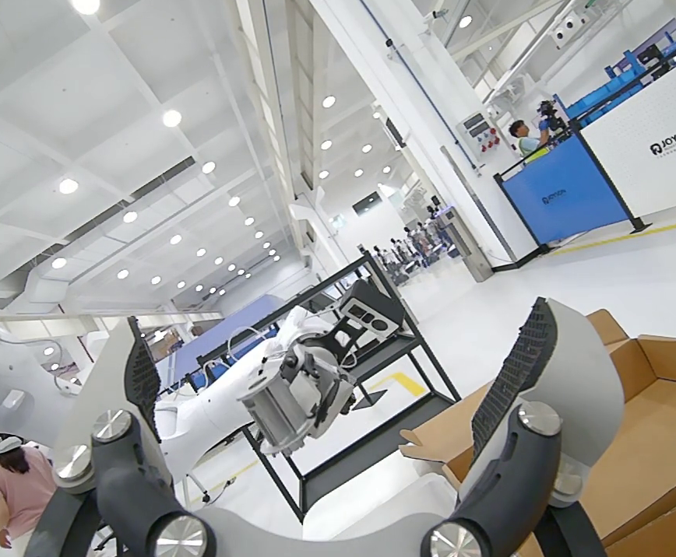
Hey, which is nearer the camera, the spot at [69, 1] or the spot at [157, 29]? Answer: spot at [69, 1]
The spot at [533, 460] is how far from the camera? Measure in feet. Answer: 0.2
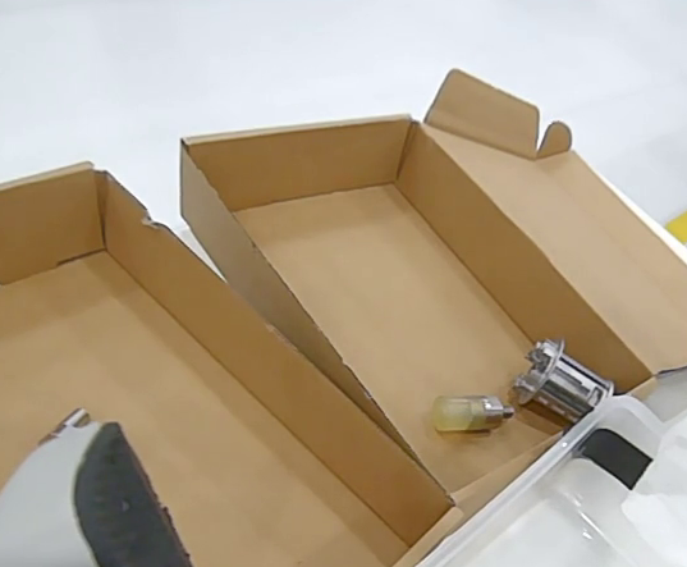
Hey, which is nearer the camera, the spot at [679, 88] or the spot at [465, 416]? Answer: spot at [465, 416]
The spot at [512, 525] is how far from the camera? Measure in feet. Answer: 1.2
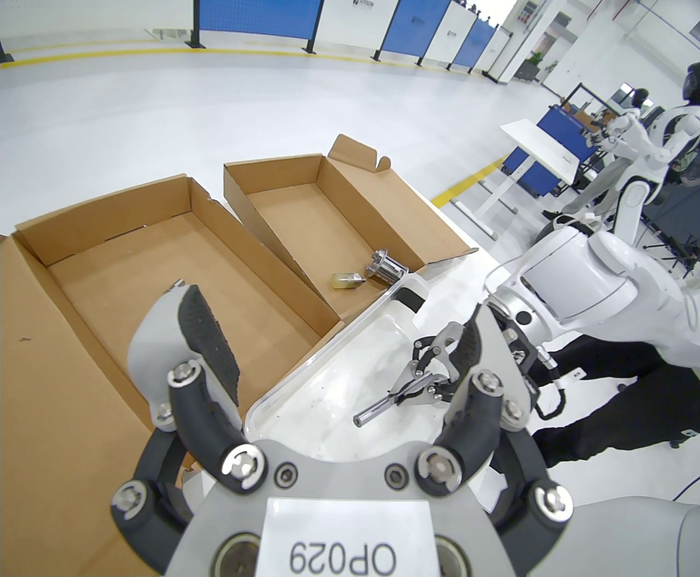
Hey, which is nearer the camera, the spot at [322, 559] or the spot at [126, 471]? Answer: spot at [322, 559]
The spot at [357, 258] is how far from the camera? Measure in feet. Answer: 1.6
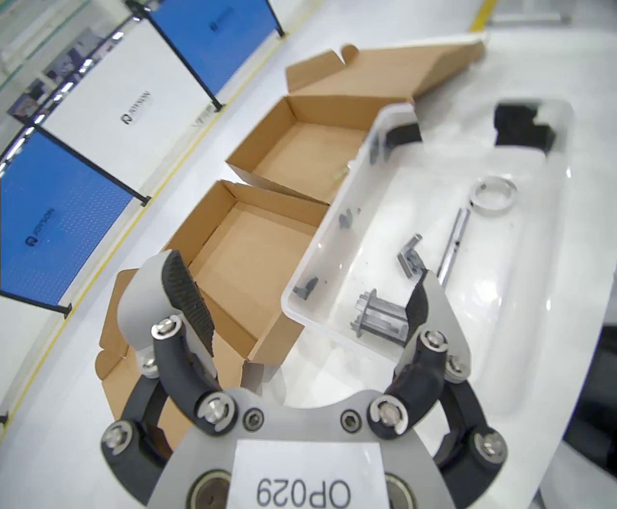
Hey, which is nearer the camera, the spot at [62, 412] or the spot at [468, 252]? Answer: spot at [468, 252]
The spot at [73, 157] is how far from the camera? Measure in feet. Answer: 6.4
